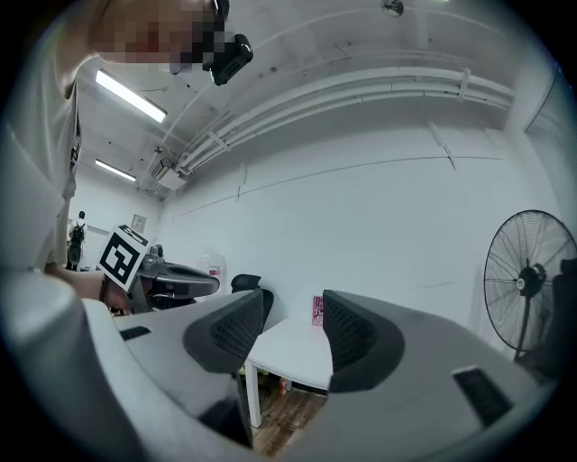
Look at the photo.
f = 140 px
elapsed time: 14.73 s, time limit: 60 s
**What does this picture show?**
It shows a wide-angle view past a gripper's two fingers into a white room with a white table, a large fan and a person at the left side.

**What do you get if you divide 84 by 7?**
Dividing 84 by 7 gives 12.

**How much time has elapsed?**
14.73 s

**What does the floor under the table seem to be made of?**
It looks like wood or wood-effect planks.

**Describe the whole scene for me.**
A gripper with two dark ribbed fingertips points into a white-walled room with pipes and strip lights along the ceiling. A white table stands ahead on a wood-look floor, with a large round fan to the right. On the left, a person in a light top is partly visible, near a device carrying a black and white square marker.

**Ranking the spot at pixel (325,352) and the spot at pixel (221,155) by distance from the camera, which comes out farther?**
the spot at pixel (221,155)

